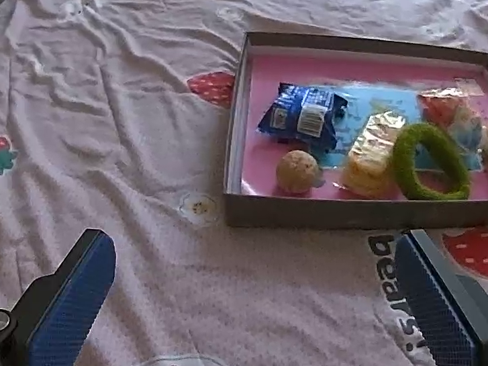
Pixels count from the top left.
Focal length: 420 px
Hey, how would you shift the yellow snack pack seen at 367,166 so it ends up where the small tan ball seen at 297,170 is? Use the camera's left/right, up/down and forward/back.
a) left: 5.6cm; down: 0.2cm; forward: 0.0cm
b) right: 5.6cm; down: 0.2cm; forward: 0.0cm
a) left: 5.6cm; down: 0.2cm; forward: 0.0cm
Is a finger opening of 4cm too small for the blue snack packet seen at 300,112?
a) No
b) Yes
b) Yes
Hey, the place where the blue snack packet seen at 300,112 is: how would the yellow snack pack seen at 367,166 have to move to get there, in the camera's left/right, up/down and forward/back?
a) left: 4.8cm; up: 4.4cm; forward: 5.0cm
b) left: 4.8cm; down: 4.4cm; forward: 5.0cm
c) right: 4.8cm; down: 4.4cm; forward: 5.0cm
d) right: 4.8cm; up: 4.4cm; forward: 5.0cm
a) left: 4.8cm; up: 4.4cm; forward: 5.0cm
